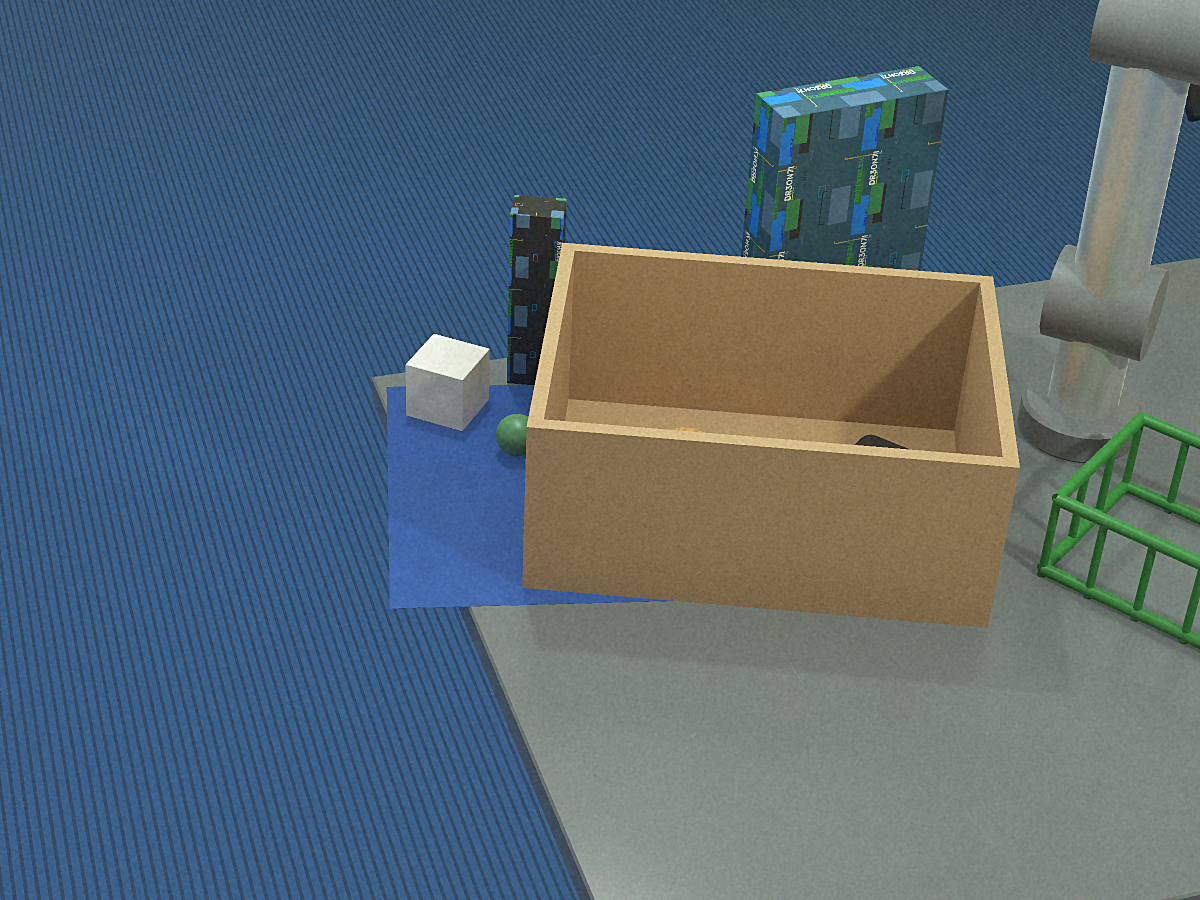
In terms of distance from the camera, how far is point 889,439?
1976mm

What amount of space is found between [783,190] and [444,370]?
361 mm

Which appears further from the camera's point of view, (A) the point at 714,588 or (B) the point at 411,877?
(B) the point at 411,877

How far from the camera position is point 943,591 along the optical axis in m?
1.742

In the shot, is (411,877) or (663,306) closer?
(663,306)

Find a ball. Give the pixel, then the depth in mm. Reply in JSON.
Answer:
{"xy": [512, 434], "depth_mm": 1907}

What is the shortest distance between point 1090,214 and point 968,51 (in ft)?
9.310

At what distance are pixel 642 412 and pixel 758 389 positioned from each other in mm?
114

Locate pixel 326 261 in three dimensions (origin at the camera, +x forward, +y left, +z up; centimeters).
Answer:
(373.0, 49.5, 34.1)

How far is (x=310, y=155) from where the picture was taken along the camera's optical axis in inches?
159.57

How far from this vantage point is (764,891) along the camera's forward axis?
1.510m

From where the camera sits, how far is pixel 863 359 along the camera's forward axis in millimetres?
1954

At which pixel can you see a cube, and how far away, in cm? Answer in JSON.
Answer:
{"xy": [447, 382], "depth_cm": 193.6}

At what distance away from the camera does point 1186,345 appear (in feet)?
7.026

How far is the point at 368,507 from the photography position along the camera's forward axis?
3148mm

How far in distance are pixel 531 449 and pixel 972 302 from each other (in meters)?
0.476

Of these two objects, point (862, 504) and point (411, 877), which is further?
point (411, 877)

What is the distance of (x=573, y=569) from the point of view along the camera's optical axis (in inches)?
69.35

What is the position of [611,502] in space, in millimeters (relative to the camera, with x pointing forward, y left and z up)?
(1716, -10, -44)
